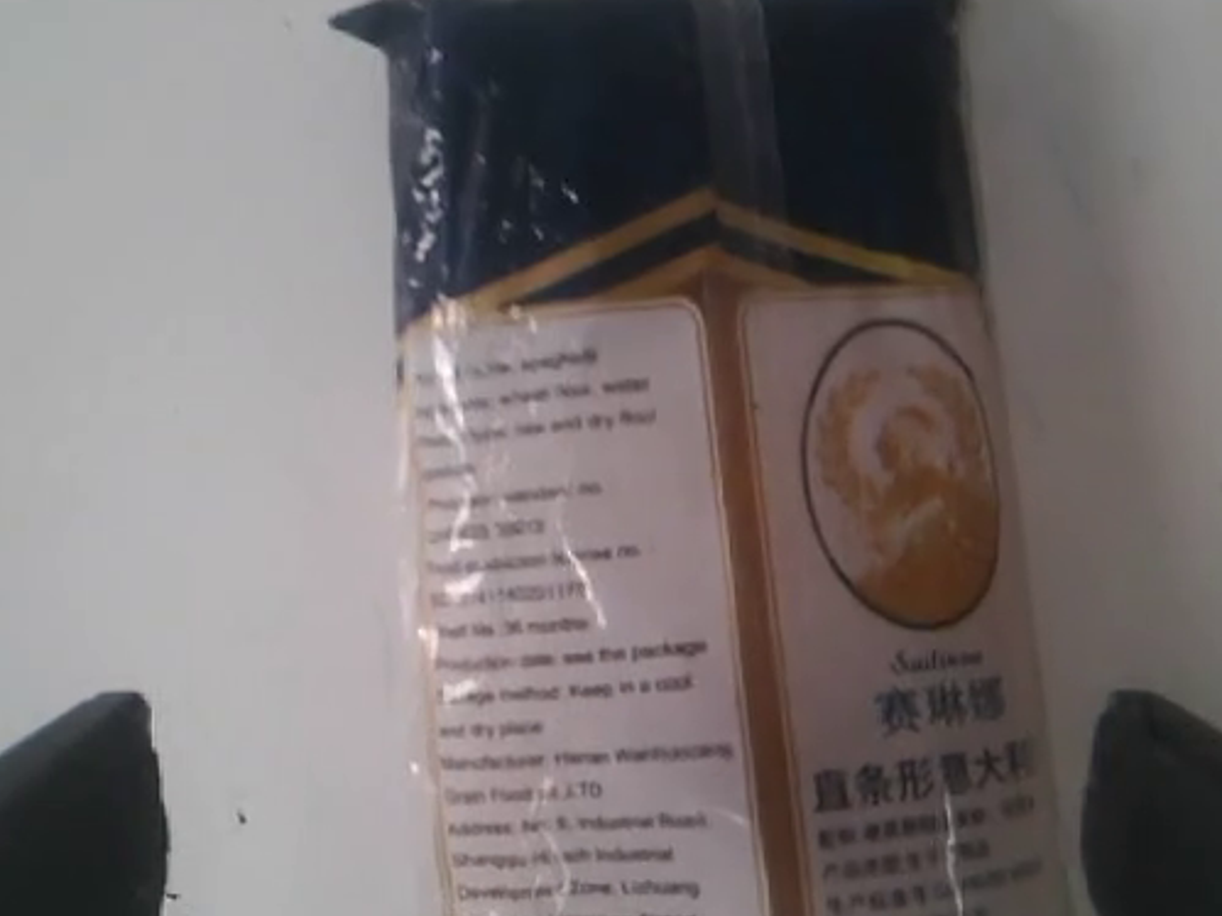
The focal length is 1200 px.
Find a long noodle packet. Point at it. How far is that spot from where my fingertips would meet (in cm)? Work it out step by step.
Where the fingertips would meet: at (630, 780), depth ≈ 12.0 cm
Long noodle packet: at (733, 762), depth ≈ 15.9 cm
Forward = object depth - fingertip depth = 15.9 - 12.0 = 3.9 cm
Right of the fingertips ≈ 1.4 cm
Down from the fingertips ≈ 0.8 cm
Distance = sqrt(forward^2 + right^2 + down^2) = sqrt(3.9^2 + 1.4^2 + 0.8^2) = 4.2 cm
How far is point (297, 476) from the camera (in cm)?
20.6
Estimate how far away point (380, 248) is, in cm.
20.9
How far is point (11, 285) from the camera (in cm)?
21.1
